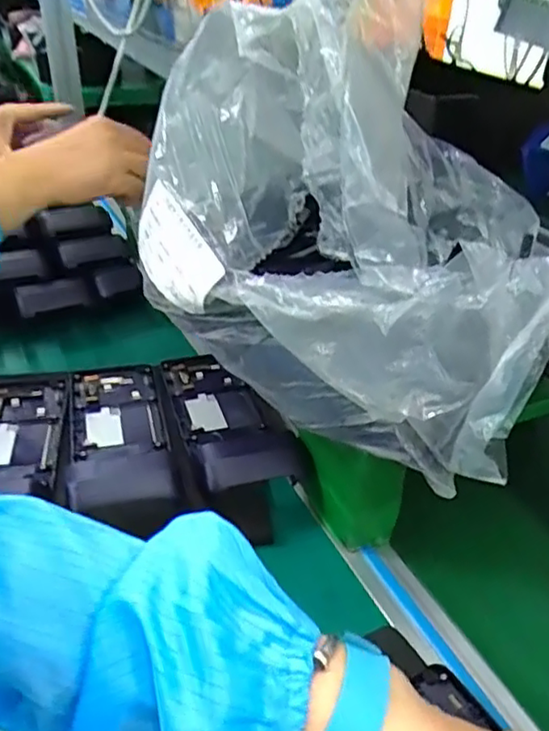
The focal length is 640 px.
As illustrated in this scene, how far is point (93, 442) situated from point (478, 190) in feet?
1.198

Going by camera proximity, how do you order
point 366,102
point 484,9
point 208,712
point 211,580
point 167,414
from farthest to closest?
point 484,9 → point 167,414 → point 366,102 → point 211,580 → point 208,712

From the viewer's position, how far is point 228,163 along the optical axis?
43.4cm

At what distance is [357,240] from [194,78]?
16.4 centimetres

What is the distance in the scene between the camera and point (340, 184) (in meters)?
0.370

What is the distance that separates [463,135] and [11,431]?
0.461 m

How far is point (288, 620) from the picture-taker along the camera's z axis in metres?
0.259

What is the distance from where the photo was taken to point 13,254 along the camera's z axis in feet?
2.257

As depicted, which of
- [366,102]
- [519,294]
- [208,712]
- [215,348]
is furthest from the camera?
[215,348]

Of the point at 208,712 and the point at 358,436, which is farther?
the point at 358,436

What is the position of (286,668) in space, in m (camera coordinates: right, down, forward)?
(0.005, 0.119, 0.240)

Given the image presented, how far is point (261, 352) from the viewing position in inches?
15.84

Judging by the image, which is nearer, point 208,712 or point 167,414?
point 208,712

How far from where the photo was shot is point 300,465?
1.594 ft

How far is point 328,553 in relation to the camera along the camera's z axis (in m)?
0.464

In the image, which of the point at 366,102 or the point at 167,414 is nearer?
the point at 366,102

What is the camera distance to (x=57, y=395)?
59.8 cm

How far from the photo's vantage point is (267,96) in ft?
1.414

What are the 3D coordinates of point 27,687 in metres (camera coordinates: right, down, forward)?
(-0.097, 0.127, 0.244)

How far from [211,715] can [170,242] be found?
0.895ft

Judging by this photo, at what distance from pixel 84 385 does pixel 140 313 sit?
151mm

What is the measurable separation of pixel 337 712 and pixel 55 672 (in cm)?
11.1

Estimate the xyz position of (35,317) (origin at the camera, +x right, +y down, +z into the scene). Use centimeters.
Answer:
(-25.4, -5.0, 69.6)
